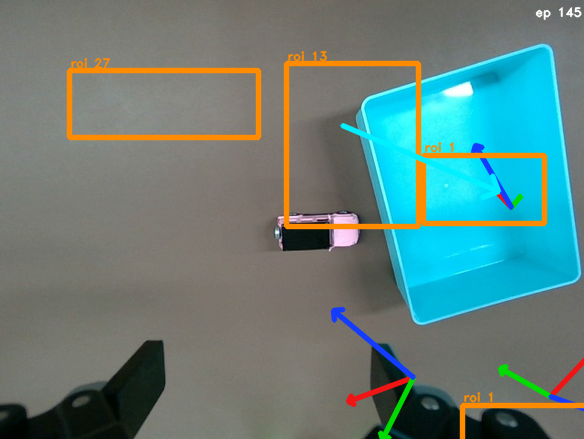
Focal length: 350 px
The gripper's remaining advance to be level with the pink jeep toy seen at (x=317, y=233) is 36.8 centimeters.
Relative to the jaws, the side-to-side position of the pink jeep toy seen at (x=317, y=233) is 4.8 centimeters right.
